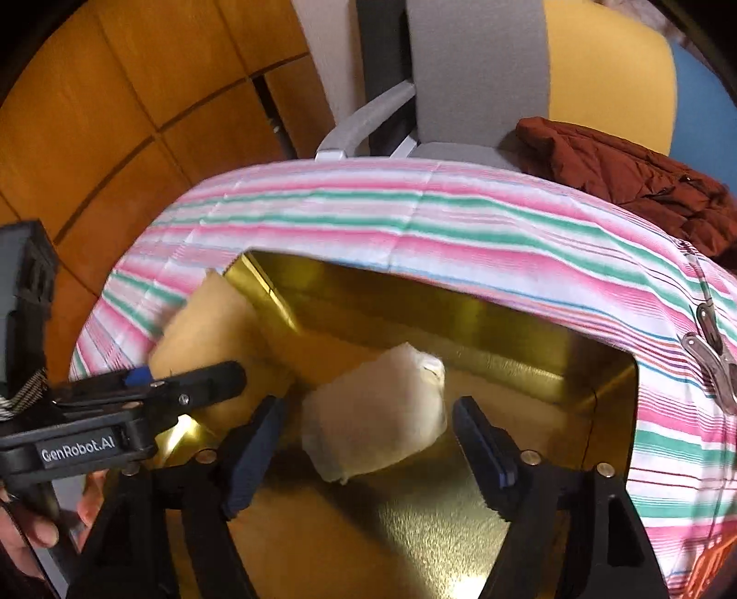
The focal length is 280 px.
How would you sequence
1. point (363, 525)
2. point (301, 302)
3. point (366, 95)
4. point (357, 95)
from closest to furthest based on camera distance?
1. point (363, 525)
2. point (301, 302)
3. point (366, 95)
4. point (357, 95)

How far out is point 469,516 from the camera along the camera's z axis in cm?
11.8

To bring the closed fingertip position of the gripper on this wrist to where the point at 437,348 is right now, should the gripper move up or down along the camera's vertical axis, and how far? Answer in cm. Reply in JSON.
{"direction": "up", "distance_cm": 2.1}

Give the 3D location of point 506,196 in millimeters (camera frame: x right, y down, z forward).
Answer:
(137, -123, 233)

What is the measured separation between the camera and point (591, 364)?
0.379 feet

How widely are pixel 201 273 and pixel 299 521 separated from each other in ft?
0.917

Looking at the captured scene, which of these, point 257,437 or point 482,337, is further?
point 482,337

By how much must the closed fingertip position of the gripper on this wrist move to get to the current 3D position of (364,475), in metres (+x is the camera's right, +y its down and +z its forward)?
(-0.002, 0.050, 0.016)

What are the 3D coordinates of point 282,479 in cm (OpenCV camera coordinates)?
(-5.3, 9.7, 15.3)

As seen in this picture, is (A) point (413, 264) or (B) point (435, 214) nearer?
(A) point (413, 264)

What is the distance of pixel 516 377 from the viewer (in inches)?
5.91

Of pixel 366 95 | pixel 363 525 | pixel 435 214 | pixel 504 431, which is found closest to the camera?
pixel 504 431

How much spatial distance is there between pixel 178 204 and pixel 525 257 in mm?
610

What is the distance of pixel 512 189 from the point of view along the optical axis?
0.781 ft

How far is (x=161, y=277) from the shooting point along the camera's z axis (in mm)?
318

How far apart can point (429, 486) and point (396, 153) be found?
0.834m

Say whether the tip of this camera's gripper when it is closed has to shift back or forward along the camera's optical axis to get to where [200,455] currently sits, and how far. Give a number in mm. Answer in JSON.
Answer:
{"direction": "back", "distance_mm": 58}

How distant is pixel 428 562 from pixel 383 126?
3.352ft

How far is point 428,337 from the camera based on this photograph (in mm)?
175

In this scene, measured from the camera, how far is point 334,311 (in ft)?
0.652

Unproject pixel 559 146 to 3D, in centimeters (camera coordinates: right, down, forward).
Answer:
(39.1, -35.8, 39.2)

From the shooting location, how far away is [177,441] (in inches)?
7.11

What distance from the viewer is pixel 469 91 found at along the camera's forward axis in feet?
1.716

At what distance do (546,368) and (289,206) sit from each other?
31.0cm

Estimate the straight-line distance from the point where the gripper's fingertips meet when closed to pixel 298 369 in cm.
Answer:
8.0
